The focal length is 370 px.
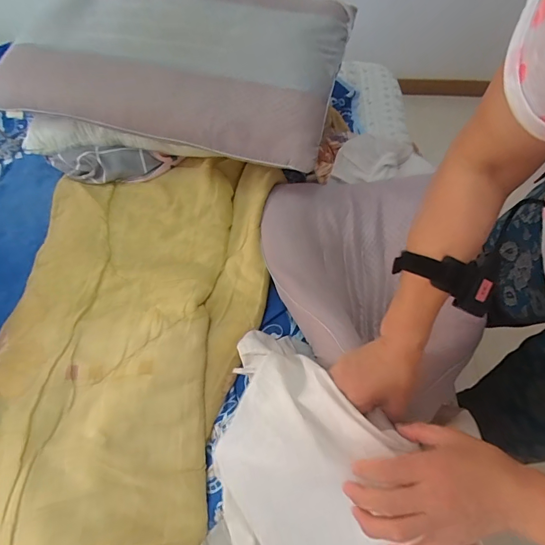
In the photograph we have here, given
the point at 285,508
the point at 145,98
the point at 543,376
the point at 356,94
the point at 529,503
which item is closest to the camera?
the point at 529,503

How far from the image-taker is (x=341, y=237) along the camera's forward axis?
0.701 m

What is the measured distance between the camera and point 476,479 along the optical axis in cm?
32.3

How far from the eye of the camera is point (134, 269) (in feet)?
2.305

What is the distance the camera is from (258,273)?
2.305 ft

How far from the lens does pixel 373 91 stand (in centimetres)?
98.2

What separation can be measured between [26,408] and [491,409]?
2.432ft

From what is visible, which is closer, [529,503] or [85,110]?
[529,503]

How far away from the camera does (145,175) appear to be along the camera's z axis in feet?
2.478

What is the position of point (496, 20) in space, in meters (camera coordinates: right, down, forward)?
(0.823, -0.927, 1.335)

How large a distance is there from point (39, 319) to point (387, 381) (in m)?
0.577

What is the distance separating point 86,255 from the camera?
0.695m

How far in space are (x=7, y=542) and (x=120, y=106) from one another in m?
0.676

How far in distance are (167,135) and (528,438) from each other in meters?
0.755

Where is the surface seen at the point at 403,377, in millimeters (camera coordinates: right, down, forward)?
(142, 113, 414)

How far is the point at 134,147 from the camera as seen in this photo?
0.740 m

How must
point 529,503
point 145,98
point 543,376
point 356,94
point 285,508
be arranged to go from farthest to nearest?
point 356,94 > point 145,98 > point 543,376 > point 285,508 > point 529,503

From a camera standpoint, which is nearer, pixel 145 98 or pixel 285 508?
pixel 285 508

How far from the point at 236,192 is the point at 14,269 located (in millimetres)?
478

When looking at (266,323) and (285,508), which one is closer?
(285,508)

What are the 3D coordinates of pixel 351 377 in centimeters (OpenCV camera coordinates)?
(8.9, 11.7, 42.7)

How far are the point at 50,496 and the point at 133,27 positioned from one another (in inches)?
30.22

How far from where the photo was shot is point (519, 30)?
282 mm
